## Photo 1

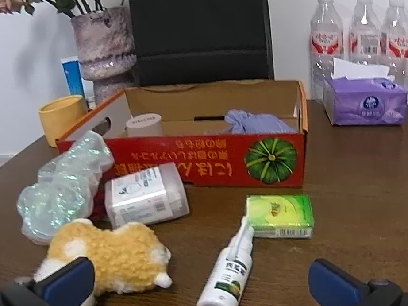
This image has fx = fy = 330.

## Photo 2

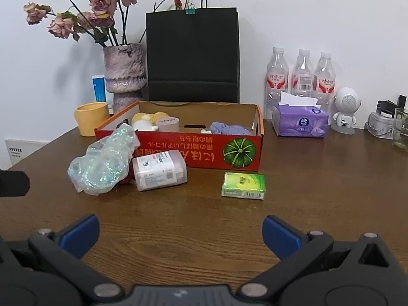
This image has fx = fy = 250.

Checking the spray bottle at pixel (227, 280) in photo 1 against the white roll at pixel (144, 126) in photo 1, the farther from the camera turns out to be the white roll.
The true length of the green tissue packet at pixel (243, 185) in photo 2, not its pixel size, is 67 mm.
